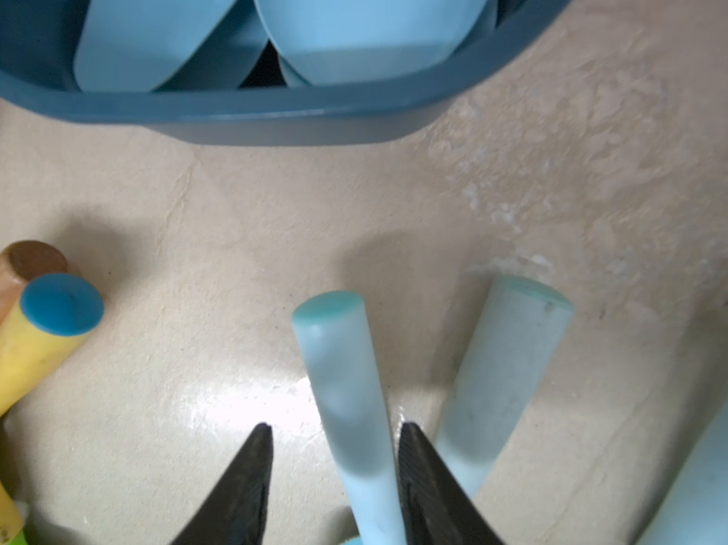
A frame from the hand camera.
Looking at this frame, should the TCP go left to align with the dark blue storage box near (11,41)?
Yes.
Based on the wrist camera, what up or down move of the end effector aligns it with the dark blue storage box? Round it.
It's 0.10 meters up.
